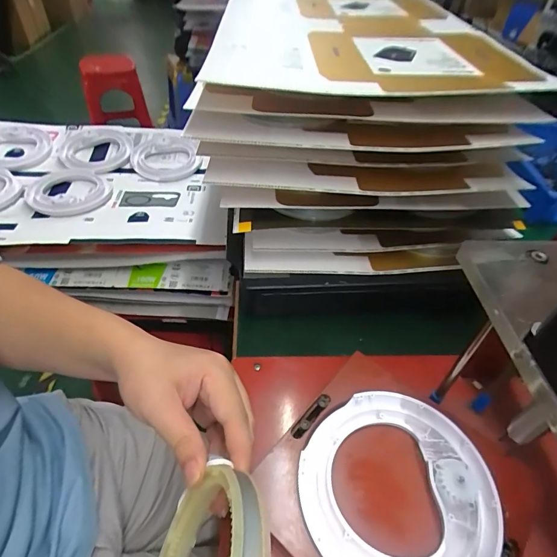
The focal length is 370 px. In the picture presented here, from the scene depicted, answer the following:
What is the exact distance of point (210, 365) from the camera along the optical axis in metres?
0.29

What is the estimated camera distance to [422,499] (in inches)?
10.11

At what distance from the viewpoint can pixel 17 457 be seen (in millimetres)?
382

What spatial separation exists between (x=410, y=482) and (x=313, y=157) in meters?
0.28

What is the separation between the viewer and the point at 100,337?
32.7 centimetres

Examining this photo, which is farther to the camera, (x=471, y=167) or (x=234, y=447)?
(x=471, y=167)

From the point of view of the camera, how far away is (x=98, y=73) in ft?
5.87

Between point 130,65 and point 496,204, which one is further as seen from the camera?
point 130,65

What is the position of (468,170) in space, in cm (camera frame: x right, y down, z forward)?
(18.3, -10.4, 35.6)

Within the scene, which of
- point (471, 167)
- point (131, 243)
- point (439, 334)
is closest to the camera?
point (471, 167)

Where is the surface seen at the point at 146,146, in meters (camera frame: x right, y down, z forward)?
(-0.259, -0.260, 0.727)

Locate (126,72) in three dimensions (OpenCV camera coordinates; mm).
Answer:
(-732, -993, 1776)

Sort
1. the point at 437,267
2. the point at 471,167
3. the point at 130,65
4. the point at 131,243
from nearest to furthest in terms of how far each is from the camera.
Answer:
1. the point at 471,167
2. the point at 437,267
3. the point at 131,243
4. the point at 130,65

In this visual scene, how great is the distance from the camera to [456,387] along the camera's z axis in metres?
0.35

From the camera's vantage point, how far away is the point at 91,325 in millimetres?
339

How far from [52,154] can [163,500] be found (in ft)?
2.11

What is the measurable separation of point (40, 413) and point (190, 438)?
34.9 centimetres

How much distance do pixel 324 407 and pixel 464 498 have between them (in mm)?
111

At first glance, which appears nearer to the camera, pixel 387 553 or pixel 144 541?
pixel 387 553

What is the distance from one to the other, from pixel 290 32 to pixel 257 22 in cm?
10.5

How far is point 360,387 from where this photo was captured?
312 mm

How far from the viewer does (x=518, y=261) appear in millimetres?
203

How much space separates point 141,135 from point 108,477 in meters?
0.62
